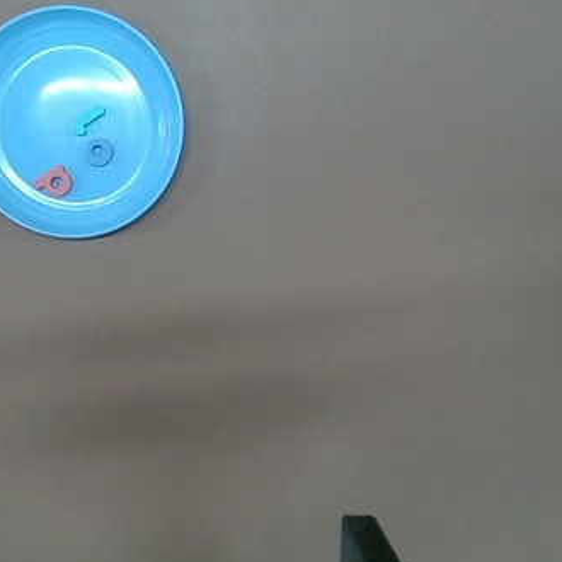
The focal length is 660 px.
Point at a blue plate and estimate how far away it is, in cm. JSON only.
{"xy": [70, 123], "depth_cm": 59.1}
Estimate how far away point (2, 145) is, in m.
0.591
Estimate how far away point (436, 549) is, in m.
0.691
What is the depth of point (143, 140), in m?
0.595
